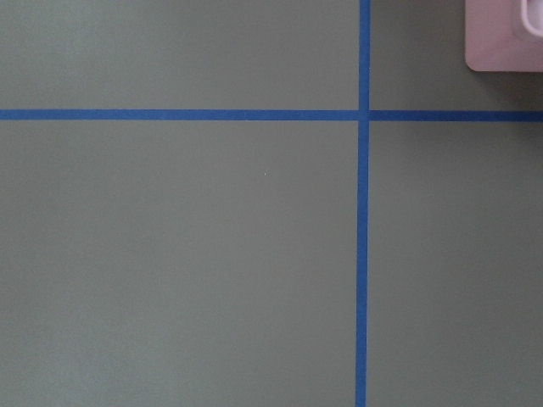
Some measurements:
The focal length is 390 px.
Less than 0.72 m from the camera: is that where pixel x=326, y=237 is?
yes
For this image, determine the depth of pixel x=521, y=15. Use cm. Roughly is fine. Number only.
26
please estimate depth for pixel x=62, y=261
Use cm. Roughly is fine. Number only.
37
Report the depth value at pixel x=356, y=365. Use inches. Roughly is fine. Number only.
15
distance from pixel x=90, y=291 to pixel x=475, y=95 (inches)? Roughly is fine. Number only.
16
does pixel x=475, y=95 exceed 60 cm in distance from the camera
no
